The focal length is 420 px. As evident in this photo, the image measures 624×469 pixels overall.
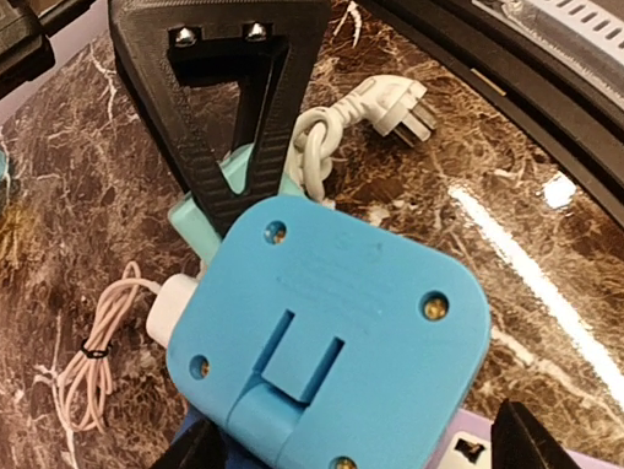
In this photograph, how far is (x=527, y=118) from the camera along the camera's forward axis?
20.4cm

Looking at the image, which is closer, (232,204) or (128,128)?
(232,204)

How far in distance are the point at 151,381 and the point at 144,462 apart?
47 mm

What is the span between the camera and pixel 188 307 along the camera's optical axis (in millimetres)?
97

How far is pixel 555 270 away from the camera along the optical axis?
16.9 cm

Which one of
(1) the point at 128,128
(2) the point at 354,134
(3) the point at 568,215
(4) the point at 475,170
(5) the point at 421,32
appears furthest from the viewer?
(1) the point at 128,128

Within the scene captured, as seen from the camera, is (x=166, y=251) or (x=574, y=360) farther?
(x=166, y=251)

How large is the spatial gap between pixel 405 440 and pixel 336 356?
22 mm

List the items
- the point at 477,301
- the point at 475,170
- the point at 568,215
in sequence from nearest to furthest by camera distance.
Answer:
the point at 477,301
the point at 568,215
the point at 475,170

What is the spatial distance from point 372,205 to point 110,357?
18.1 cm

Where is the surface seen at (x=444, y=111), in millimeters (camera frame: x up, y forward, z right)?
(70, 224, 75)

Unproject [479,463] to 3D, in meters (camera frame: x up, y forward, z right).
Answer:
(-0.090, 0.139, 0.064)

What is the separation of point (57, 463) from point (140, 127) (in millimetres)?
259

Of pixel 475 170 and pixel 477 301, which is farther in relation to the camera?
pixel 475 170

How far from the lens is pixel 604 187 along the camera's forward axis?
174 mm

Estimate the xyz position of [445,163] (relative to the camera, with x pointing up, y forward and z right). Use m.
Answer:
(0.037, 0.210, 0.070)

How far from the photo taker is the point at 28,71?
106 mm

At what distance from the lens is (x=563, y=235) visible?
174mm

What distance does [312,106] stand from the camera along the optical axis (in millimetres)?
258

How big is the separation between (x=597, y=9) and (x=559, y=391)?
248 mm

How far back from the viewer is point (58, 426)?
0.743 ft

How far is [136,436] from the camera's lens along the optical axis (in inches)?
8.11

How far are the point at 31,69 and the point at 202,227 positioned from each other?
7.7 centimetres
